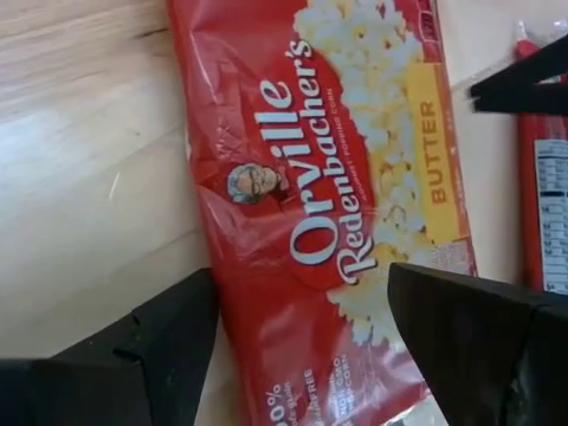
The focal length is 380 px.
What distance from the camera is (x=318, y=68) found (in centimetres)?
11.3

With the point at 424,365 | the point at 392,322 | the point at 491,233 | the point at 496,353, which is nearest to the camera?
the point at 496,353

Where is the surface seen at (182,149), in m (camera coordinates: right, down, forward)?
(-0.030, -0.019, 0.114)

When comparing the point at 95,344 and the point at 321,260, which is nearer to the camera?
the point at 95,344

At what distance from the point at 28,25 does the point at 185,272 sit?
0.255 ft

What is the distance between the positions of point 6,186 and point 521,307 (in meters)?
0.11

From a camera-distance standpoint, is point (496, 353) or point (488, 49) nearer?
point (496, 353)

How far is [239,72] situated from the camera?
4.01 inches

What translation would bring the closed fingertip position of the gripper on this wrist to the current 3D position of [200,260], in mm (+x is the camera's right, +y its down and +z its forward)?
(-30, -6, 4)

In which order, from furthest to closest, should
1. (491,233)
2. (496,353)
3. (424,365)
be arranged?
(491,233), (424,365), (496,353)

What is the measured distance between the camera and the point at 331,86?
0.377ft

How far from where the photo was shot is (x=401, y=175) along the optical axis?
0.417ft

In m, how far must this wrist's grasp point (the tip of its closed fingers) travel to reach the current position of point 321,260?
0.008

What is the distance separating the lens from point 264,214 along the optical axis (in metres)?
0.10

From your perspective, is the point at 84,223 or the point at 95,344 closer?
the point at 95,344

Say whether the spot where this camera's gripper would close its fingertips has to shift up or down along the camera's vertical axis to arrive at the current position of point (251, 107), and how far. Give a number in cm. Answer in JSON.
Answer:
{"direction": "up", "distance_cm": 4.9}

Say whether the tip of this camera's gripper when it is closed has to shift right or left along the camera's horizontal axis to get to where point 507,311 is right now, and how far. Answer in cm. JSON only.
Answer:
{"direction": "right", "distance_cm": 3.2}

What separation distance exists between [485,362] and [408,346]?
31mm

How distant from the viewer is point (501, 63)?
0.20m

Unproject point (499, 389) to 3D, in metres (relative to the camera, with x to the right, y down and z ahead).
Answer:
(0.034, 0.028, 0.061)

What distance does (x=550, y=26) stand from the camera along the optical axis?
9.00 inches

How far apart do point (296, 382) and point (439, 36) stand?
12.5 cm

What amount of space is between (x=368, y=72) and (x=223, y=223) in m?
0.07

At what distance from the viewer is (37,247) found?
94 mm

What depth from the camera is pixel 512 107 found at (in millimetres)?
132

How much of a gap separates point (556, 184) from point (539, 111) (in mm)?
79

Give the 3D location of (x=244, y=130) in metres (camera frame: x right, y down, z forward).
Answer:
(-0.011, -0.022, 0.101)
